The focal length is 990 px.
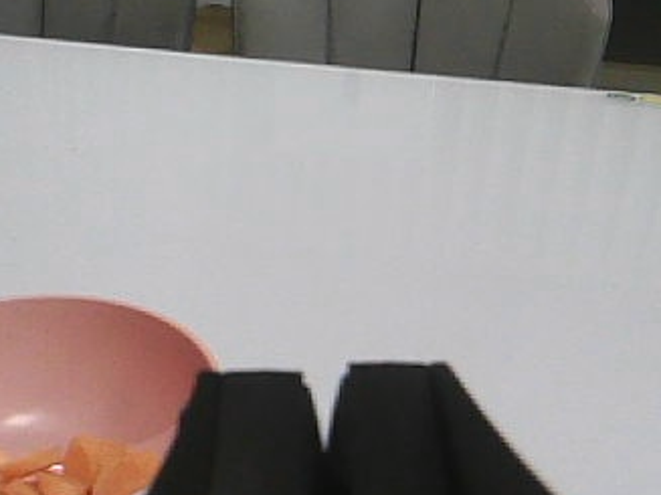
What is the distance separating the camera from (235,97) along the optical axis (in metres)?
0.825

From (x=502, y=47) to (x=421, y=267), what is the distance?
0.799 metres

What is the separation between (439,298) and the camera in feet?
1.814

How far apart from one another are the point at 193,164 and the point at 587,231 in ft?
0.883

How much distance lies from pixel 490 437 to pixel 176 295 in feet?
1.447

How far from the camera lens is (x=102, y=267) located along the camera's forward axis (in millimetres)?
551

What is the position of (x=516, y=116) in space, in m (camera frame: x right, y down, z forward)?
(0.157, -0.111, 0.837)

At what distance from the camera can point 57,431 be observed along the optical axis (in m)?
0.409

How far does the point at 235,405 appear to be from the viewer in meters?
0.107

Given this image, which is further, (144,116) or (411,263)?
(144,116)

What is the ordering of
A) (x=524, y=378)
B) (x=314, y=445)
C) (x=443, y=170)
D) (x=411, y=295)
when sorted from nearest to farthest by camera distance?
(x=314, y=445), (x=524, y=378), (x=411, y=295), (x=443, y=170)

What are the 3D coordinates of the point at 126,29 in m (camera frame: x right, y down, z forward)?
(-0.282, -0.301, 1.349)

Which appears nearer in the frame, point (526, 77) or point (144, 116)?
point (144, 116)

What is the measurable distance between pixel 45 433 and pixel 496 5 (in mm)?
1038

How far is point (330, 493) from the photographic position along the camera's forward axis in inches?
4.05

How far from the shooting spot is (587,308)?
558 millimetres

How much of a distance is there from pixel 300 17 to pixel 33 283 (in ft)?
2.740

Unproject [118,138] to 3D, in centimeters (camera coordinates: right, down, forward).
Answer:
(-15.6, -8.0, 72.3)

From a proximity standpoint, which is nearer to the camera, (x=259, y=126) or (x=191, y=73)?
(x=259, y=126)

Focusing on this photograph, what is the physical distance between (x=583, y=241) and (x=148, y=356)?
1.071 ft

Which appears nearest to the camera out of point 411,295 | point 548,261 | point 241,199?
point 411,295

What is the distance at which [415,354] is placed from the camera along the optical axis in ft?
1.642

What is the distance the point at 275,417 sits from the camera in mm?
104
